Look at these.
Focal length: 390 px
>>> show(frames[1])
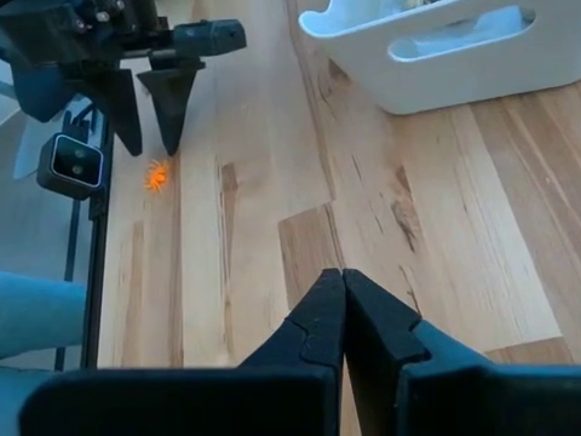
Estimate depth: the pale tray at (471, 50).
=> around 0.169 m
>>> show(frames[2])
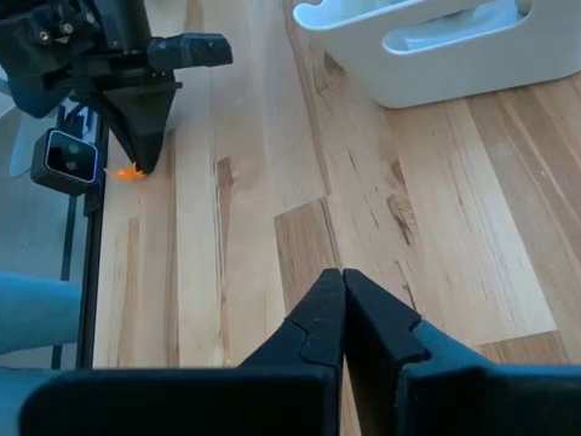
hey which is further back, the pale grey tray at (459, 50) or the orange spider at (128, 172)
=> the orange spider
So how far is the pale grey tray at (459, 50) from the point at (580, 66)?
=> around 0.061 m
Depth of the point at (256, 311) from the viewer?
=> around 0.246 m
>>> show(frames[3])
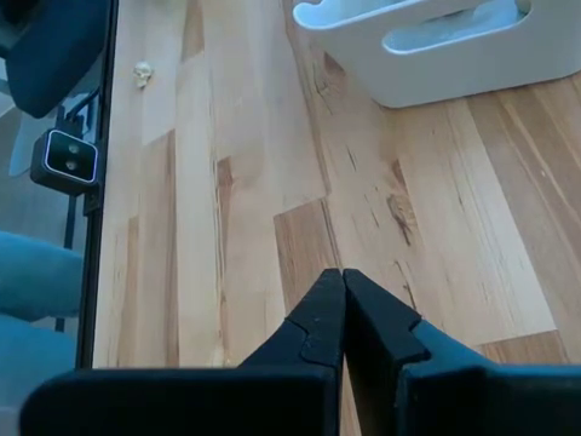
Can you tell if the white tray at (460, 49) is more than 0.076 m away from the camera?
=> yep
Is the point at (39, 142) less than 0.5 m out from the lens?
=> yep
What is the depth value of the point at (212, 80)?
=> around 0.341 m
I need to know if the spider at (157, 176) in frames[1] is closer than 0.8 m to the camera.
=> yep
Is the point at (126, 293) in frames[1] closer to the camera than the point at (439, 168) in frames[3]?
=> nope
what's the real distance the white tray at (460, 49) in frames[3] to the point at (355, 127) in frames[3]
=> around 0.084 m
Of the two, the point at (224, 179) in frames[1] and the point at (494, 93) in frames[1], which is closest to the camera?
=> the point at (494, 93) in frames[1]
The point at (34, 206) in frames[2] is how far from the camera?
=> around 2.311 m
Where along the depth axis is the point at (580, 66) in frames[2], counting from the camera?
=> around 0.178 m
